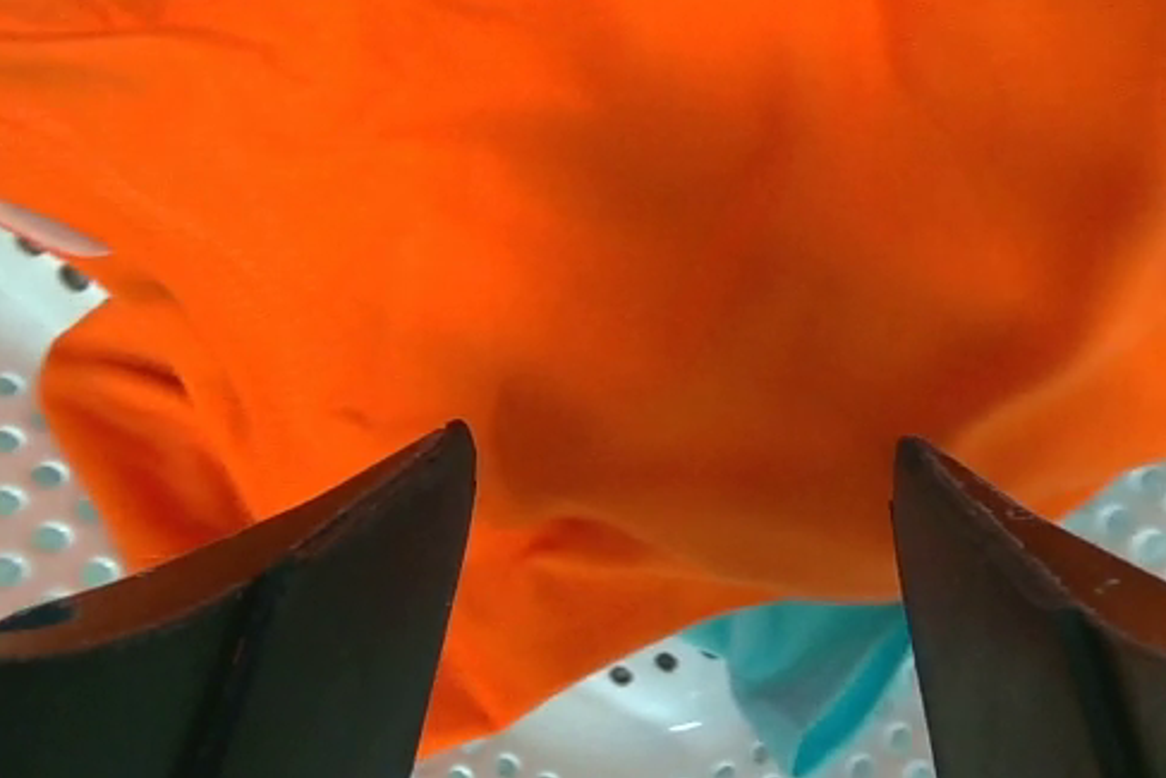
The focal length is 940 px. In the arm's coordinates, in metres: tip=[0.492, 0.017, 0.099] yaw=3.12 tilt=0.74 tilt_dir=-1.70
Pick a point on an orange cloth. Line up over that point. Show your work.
Orange cloth: pixel (697, 128)
Where the gripper would land: (677, 441)
Gap right in the picture ≈ 0.002 m
Gap up in the picture ≈ 0.051 m
Picture right, in the arm's axes = (cos(yaw), sin(yaw)) = (cos(3.12), sin(3.12)) = (-1.000, 0.022)
Picture up, in the arm's axes = (-sin(yaw), cos(yaw)) = (-0.022, -1.000)
Move = gap right · picture right + gap up · picture up = 0.002 · (-1.000, 0.022) + 0.051 · (-0.022, -1.000) = (-0.003, -0.051) m
New position = tip + move = (0.492, 0.017) + (-0.003, -0.051) = (0.489, -0.034) m
Distance to move = √((-0.003)² + (-0.051)²) = 0.051 m
Lined up to begin with (within 0.02 m)? 0.051 ≥ 0.02, so no
